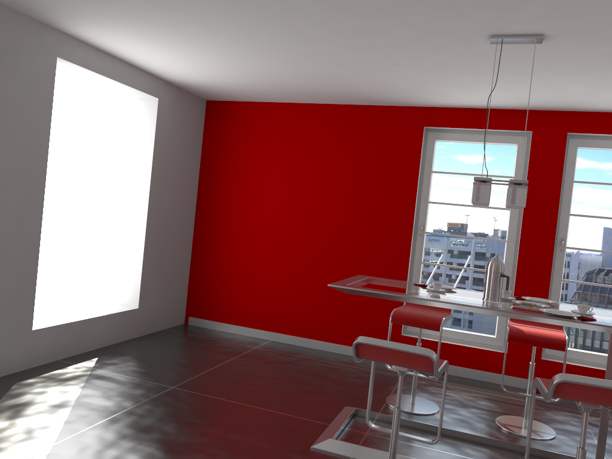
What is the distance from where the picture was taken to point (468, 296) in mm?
3318

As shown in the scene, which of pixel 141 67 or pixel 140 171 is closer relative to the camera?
pixel 141 67

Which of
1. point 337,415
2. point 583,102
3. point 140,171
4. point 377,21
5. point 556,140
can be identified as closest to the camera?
point 377,21

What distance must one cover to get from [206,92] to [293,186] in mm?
1365

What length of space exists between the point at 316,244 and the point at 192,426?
2.68m

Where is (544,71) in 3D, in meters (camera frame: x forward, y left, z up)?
(3.80, -1.71, 1.13)

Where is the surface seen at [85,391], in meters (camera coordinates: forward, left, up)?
(3.74, 1.55, -1.14)

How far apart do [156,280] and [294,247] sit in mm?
1489

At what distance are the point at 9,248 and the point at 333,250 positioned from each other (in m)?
3.00

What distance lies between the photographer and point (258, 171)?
588 centimetres

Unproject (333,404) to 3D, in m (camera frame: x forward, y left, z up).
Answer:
(4.01, -0.21, -1.32)

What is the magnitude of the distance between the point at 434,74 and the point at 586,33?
1.27 metres

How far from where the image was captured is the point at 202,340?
17.9 feet

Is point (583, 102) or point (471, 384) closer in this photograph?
point (583, 102)

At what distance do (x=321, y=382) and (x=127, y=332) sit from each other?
2021 millimetres

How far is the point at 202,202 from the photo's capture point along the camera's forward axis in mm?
6105

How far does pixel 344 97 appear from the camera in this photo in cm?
524

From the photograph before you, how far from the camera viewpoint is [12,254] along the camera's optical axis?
3843 millimetres

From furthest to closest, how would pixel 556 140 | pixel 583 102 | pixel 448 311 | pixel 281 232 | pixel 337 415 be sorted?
pixel 281 232
pixel 556 140
pixel 583 102
pixel 448 311
pixel 337 415

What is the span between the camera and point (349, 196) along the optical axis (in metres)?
5.53

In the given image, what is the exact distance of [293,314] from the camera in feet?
18.8

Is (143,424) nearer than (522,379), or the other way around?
(143,424)

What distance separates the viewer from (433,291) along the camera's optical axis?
11.0ft
